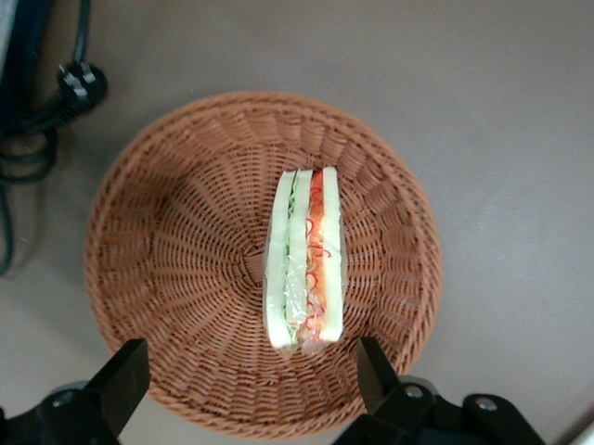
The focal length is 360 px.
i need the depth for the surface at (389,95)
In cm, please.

31.5

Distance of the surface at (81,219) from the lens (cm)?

35.1

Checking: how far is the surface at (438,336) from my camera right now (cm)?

34.4

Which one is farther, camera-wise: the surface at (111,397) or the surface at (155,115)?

surface at (155,115)

